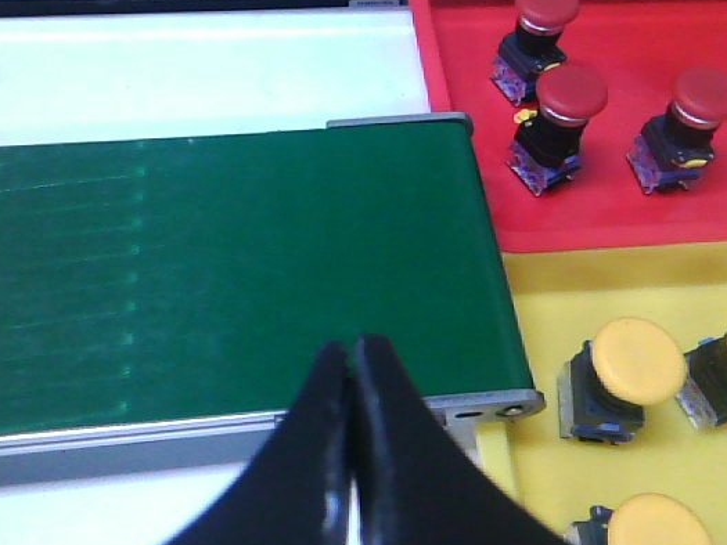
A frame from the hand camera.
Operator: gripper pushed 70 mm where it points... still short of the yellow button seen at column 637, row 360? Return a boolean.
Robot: true
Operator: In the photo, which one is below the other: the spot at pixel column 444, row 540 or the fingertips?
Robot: the spot at pixel column 444, row 540
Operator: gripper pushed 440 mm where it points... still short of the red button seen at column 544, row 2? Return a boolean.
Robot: false
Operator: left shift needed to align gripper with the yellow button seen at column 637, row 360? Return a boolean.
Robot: false
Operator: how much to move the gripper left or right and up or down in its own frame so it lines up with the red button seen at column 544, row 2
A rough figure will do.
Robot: right: 11 cm / up: 4 cm
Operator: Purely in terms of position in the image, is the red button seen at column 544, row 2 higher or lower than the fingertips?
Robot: higher
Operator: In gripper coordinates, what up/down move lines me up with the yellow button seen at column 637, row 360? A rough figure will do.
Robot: down: 9 cm
